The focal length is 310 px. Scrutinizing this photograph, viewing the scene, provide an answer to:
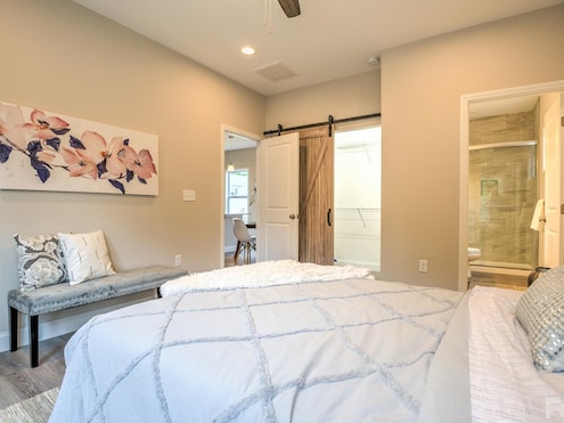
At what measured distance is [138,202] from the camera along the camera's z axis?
3225 millimetres

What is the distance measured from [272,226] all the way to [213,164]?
1.21 m

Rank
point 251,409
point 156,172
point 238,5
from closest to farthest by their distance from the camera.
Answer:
point 251,409 < point 238,5 < point 156,172

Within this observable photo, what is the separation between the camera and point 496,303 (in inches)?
50.8

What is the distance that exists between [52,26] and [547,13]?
13.6 feet

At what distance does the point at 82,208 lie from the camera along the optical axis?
111 inches

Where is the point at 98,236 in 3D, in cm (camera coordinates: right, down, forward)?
(-157, 22, 276)

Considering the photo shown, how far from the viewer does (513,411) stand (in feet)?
2.00

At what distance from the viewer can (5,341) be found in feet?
7.85

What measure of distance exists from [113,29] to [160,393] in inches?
132

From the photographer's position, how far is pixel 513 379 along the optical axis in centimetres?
72

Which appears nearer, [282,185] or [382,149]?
[382,149]

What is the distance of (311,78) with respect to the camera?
416 cm

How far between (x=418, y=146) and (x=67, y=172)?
10.7ft

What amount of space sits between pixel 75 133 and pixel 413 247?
3.32 metres

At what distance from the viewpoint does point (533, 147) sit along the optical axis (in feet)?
16.0

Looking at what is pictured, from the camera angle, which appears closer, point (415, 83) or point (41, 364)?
point (41, 364)

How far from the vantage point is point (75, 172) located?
2.75m

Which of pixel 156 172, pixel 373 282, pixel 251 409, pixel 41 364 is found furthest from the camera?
pixel 156 172

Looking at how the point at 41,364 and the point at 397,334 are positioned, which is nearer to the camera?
the point at 397,334

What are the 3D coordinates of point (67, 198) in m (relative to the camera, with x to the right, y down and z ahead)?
(-1.80, -0.10, 2.74)

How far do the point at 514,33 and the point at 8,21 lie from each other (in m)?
4.13

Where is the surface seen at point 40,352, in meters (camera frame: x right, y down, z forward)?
(-1.77, 1.05, 2.36)
